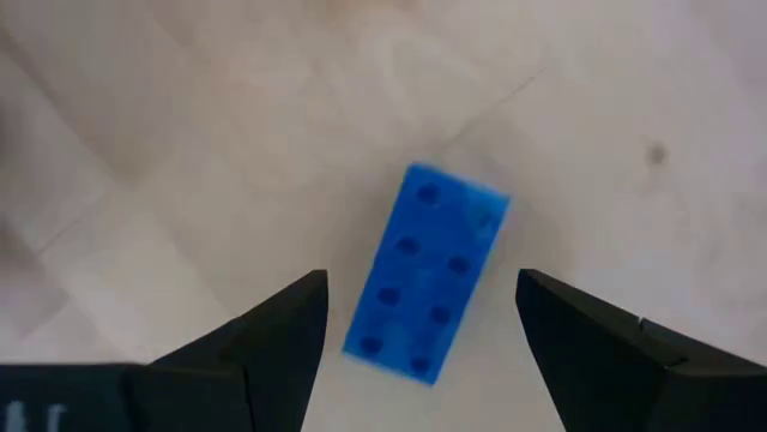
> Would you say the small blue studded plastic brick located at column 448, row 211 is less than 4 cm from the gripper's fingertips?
Yes.
